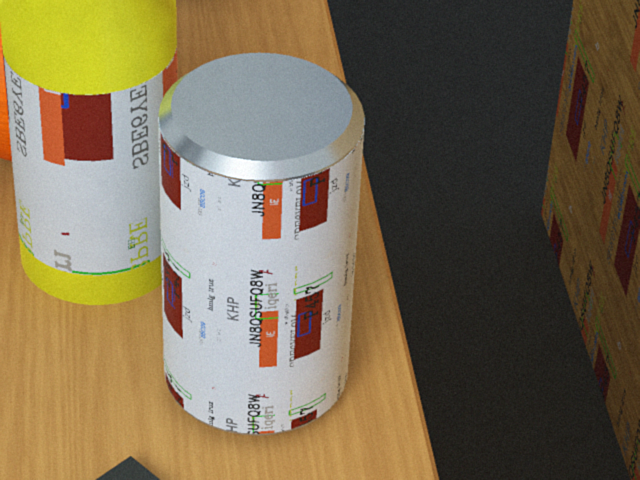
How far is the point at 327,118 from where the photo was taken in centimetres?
59.1

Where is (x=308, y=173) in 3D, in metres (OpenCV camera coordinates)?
(-0.004, -0.021, 0.576)

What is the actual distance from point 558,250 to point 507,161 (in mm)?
159

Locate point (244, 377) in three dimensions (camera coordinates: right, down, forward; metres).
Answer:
(-0.025, 0.046, 0.628)

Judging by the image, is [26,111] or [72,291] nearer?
[26,111]

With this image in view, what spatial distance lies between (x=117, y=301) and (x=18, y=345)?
1.65 inches

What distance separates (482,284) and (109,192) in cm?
114.9

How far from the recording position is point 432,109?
78.75 inches

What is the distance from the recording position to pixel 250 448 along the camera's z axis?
64.8 cm

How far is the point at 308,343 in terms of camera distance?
0.625 metres

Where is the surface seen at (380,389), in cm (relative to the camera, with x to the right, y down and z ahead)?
(2.2, 5.4, 67.2)

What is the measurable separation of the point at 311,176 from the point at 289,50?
262 mm

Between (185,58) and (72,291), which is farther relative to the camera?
(185,58)

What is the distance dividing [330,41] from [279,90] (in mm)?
240

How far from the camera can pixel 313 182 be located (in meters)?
0.579

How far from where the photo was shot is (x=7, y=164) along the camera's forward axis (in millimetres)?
762

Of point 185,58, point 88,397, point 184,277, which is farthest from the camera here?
point 185,58

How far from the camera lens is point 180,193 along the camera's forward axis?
591mm

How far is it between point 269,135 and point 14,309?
16.1 cm

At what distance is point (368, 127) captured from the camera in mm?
1972

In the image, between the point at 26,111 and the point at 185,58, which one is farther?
the point at 185,58

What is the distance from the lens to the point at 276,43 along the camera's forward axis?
32.85 inches

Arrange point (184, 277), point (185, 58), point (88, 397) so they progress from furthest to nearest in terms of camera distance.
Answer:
point (185, 58), point (88, 397), point (184, 277)
